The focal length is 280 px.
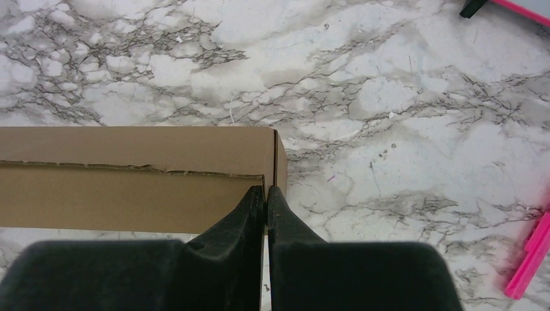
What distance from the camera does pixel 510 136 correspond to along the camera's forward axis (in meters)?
0.327

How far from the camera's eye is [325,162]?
1.120ft

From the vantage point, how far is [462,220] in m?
0.330

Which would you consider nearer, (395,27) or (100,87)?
(395,27)

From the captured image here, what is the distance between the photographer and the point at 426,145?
33.3 centimetres

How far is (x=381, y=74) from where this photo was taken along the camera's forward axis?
33.8 cm

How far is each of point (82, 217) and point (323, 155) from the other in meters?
0.248

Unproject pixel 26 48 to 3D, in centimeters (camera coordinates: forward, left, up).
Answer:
(36.9, 33.1, 14.4)

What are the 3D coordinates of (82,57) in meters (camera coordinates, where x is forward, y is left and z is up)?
(0.364, 0.254, 0.131)

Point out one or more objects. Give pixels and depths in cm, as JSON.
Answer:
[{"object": "paper box", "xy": [130, 175], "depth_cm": 16.0}]

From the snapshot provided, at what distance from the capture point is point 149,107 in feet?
1.170

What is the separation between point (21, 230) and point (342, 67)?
1.528ft

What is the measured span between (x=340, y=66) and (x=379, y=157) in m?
0.120

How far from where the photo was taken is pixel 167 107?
0.355m

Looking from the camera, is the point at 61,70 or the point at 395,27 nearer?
the point at 395,27

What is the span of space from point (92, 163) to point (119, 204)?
0.028 meters

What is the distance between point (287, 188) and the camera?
343mm

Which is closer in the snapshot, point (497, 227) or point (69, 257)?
point (69, 257)
